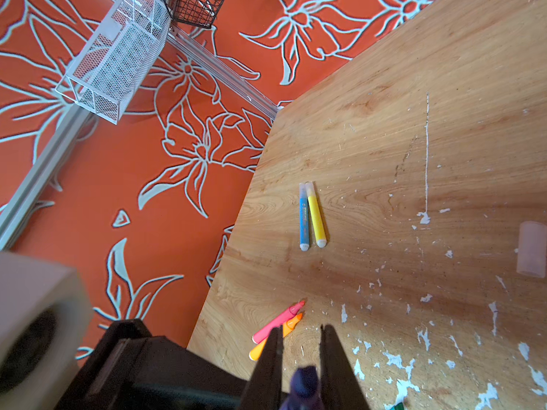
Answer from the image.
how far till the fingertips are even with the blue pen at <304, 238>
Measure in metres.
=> 0.271 metres
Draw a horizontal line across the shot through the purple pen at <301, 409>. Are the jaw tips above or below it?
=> Above
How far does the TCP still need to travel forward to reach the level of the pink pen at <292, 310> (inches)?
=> 7.3 inches
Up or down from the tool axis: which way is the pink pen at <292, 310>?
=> Down
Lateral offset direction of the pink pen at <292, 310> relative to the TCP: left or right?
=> Left
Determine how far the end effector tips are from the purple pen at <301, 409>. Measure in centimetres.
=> 2.1 centimetres
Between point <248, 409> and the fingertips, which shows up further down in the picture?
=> Point <248, 409>
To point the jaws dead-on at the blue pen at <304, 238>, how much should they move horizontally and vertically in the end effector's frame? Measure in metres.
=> Right 0.007 metres, then down 0.148 metres
